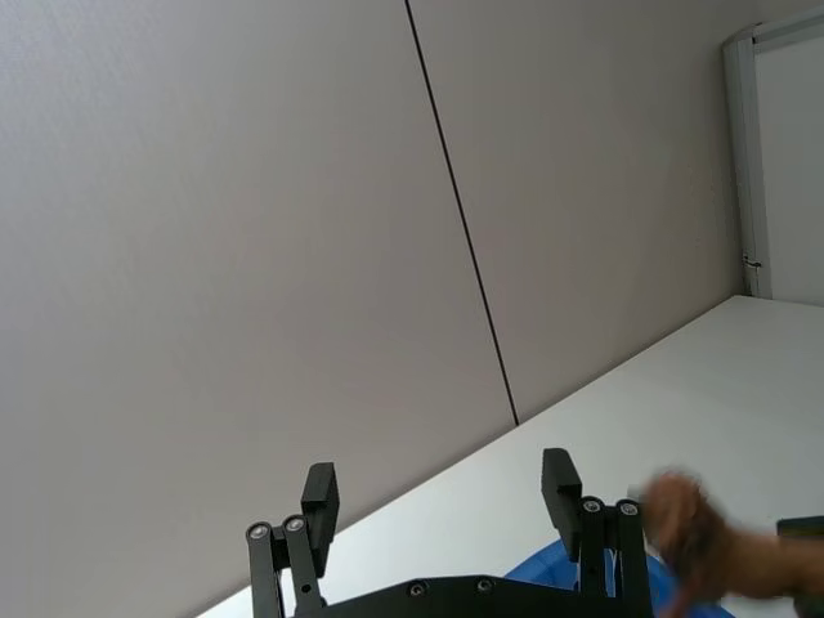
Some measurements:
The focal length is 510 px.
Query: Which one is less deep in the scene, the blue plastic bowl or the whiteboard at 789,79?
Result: the blue plastic bowl
